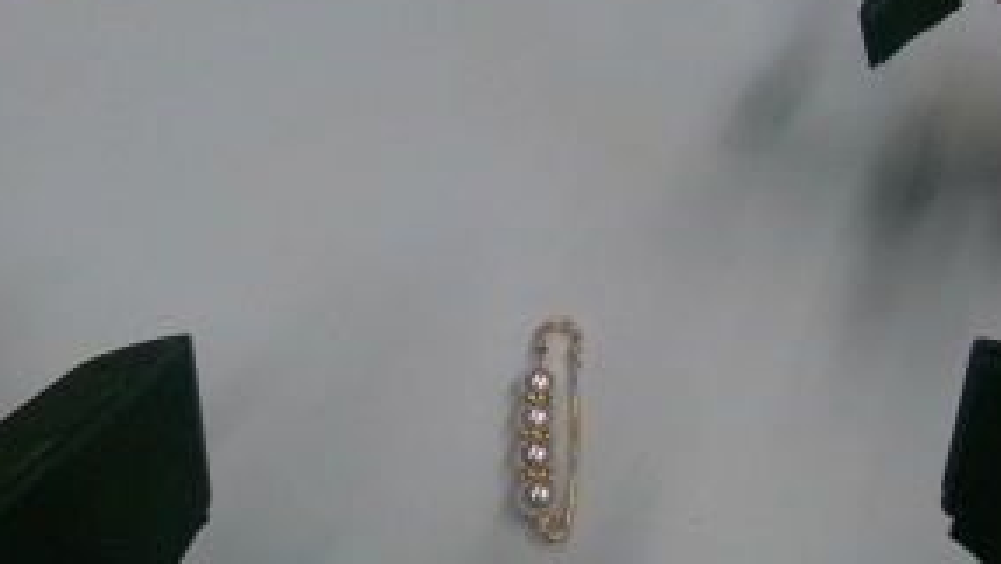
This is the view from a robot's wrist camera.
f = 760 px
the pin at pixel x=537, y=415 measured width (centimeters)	2
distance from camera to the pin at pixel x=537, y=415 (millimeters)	234
